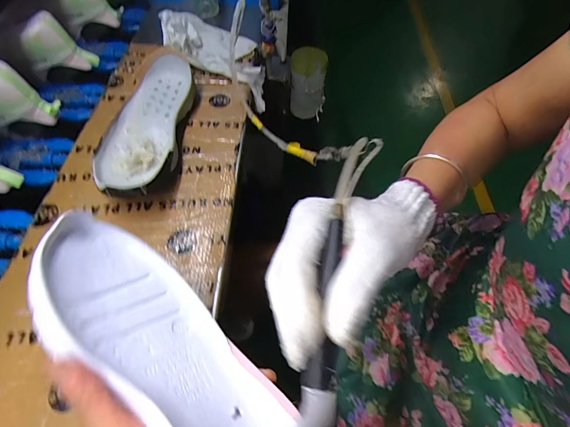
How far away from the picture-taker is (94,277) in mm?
243

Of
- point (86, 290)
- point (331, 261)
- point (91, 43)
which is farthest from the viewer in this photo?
point (91, 43)

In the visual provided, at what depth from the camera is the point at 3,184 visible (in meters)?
0.414

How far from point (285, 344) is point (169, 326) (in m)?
0.106

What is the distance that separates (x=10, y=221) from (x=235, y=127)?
31.8 cm

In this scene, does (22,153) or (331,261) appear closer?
(331,261)

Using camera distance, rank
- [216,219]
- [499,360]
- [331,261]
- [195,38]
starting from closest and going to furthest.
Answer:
[331,261] → [499,360] → [216,219] → [195,38]

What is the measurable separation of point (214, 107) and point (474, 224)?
1.329 ft

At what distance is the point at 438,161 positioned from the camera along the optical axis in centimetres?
30.2

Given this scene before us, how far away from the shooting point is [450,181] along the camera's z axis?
0.298 metres

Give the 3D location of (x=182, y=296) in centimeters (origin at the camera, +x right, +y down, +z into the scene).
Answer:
(-8.4, 6.8, 27.3)

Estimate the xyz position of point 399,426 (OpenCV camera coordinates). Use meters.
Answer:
(0.124, 0.232, 0.363)

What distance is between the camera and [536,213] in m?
0.203

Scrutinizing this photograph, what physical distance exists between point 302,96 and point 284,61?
0.072 meters

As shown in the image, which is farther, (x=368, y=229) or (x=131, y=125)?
(x=131, y=125)

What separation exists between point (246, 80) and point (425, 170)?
0.354 metres

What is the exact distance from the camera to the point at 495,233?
38.7cm

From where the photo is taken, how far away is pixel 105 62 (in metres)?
0.617

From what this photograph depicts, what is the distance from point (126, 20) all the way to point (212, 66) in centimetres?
27.7

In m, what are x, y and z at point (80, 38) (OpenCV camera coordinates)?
(-0.402, -0.343, 0.654)

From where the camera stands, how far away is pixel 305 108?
0.714 m

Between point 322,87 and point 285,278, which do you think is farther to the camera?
point 322,87

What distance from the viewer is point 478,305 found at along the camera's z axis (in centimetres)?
32.2
